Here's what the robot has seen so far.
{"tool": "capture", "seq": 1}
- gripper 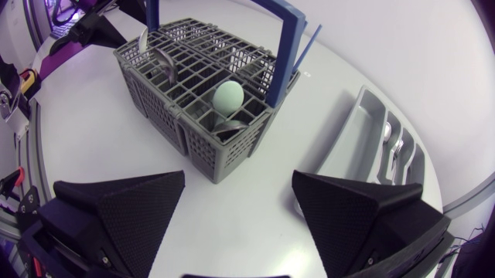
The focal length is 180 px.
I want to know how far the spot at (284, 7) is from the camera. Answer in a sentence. It's 0.09 m away.
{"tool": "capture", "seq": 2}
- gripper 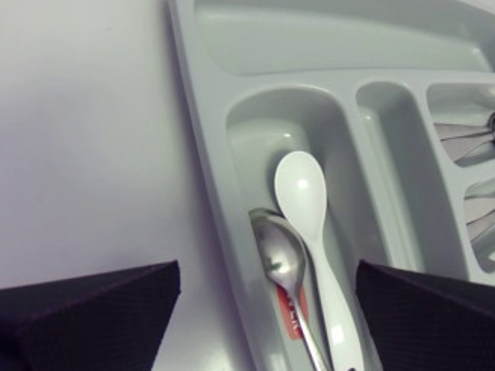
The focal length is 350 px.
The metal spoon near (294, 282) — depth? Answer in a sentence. It's about 0.16 m away.
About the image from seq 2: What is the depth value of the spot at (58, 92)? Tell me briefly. 0.15 m from the camera.
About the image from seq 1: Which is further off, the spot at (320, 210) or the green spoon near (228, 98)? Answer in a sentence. My answer is the green spoon near (228, 98).
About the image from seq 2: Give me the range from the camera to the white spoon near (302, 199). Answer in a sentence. The depth is 0.17 m.
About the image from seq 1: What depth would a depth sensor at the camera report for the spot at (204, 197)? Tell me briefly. Looks like 0.22 m.
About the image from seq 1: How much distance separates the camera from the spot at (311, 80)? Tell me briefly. Estimated at 0.40 m.
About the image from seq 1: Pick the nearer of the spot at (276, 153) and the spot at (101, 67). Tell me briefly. Should be the spot at (276, 153).
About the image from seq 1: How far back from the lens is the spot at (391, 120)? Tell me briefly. Somewhere near 0.33 m.
